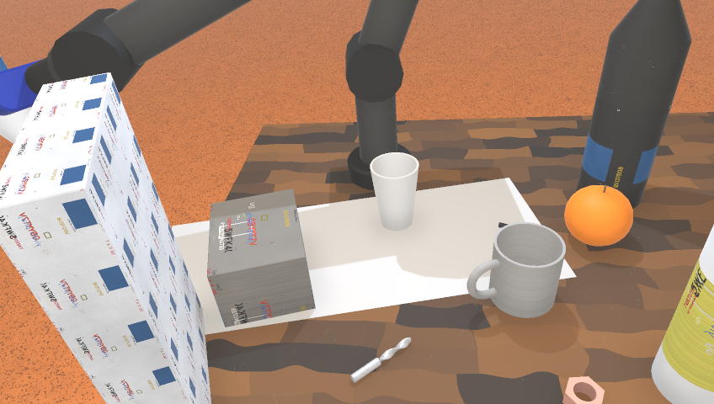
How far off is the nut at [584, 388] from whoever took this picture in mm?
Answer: 492 mm
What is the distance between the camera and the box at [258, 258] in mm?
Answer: 565 mm
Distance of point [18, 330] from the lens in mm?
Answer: 1515 mm
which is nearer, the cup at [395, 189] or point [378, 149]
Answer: the cup at [395, 189]
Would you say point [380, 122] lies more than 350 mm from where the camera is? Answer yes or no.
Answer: yes
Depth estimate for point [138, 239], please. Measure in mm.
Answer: 390 mm
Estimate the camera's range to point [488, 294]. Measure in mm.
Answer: 579 mm
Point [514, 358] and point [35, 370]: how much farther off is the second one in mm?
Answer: 855 mm
